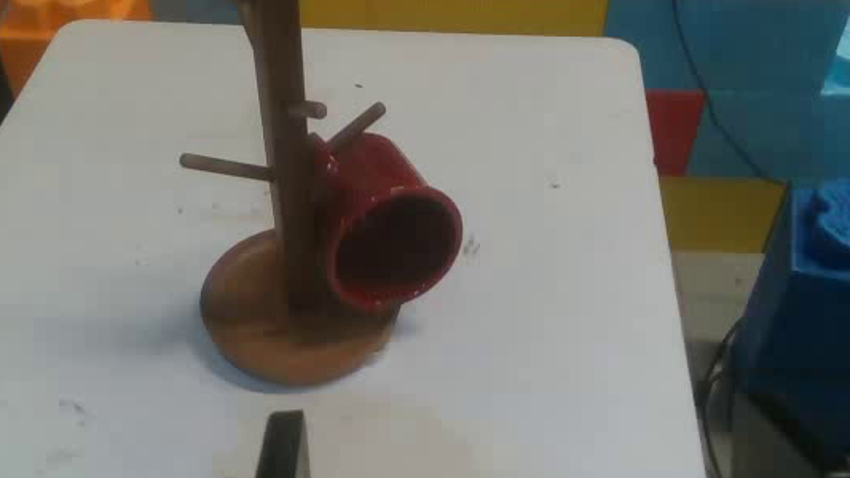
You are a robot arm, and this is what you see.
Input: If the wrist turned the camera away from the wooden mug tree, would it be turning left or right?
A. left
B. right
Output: B
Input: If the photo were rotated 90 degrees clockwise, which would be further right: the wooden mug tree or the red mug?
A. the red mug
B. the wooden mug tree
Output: A
